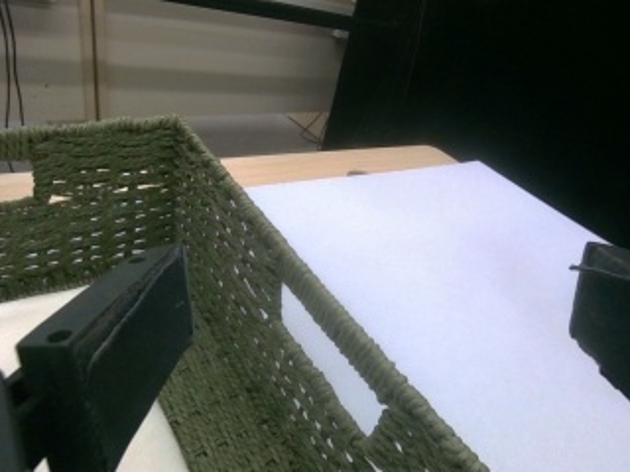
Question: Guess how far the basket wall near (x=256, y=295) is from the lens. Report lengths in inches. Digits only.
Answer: 9.3

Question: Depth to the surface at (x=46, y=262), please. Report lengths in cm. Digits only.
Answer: 29.0

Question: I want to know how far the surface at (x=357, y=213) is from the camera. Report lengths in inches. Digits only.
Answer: 19.0

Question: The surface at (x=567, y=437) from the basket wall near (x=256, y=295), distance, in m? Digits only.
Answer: 0.256

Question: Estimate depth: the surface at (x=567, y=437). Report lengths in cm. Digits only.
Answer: 30.2

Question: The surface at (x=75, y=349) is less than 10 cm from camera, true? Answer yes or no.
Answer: Yes

